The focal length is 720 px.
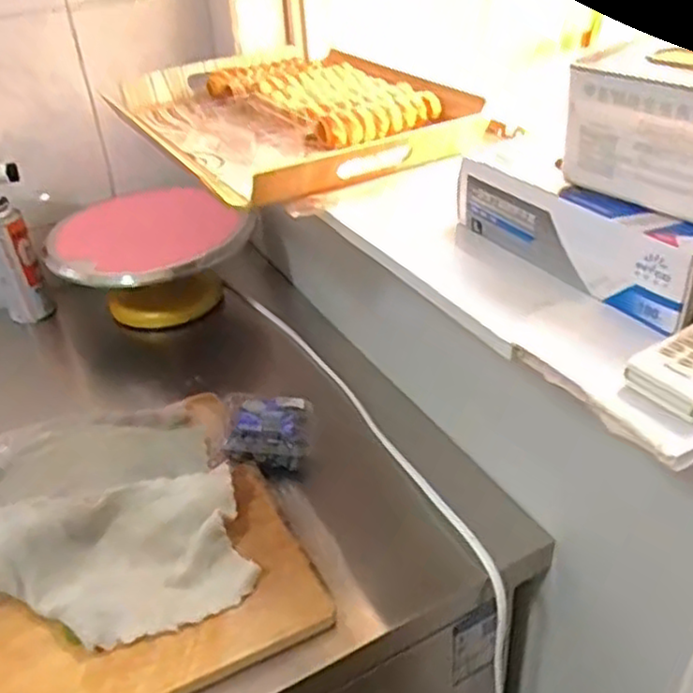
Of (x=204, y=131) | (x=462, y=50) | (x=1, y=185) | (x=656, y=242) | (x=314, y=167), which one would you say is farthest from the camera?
(x=462, y=50)

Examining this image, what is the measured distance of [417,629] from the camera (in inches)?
25.70

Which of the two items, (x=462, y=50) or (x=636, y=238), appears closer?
(x=636, y=238)

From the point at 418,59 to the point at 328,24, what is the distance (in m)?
0.16

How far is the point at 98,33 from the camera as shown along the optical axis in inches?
39.54

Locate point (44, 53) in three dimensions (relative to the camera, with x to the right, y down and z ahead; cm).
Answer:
(-40.0, -38.8, 95.6)

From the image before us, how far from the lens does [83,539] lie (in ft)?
2.16

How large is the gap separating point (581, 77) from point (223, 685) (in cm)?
52.9

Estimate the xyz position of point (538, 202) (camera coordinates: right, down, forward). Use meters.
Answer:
(0.136, -0.102, 0.510)

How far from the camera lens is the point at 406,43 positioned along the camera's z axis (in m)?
1.10

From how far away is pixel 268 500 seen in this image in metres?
0.73

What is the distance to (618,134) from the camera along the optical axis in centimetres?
45.4

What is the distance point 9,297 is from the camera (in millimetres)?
1048

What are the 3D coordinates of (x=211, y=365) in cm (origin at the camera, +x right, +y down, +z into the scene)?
(-20.4, 2.9, 108.9)

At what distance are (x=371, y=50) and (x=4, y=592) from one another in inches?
34.01

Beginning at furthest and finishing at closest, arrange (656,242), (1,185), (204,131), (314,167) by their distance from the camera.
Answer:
(1,185) > (204,131) > (314,167) > (656,242)

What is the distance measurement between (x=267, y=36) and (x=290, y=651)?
31.65 inches

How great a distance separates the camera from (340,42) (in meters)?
1.05

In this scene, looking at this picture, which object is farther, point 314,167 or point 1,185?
point 1,185

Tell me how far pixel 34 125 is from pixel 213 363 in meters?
0.42

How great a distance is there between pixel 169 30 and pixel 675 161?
33.61 inches

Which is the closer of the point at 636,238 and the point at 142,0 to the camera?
the point at 636,238

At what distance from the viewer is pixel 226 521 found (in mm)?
672
